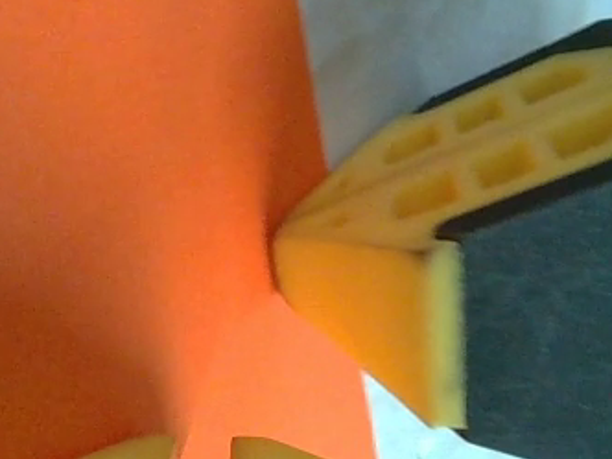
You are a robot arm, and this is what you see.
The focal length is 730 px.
Q1. Is the spot at pixel (555,312) in front of the spot at pixel (340,37), as seen from the camera?
A1. Yep

Q2. Of the spot at pixel (30,82) and the spot at pixel (249,133), which is a longer way from the camera?
A2. The spot at pixel (249,133)

Q3. Find the distance between the spot at pixel (222,242) and the camera. I need it in mm.
A3. About 121 mm

Q4. how far the spot at pixel (30,82) from the spot at pixel (340,37)
I need it in mm.
A4. About 61 mm

Q5. Please report the distance between the lens and the spot at pixel (594,115). I need it in mm.
A5. About 107 mm

Q6. From this vantage point, how far off is the spot at pixel (19,107) in mm?
A6. About 90 mm

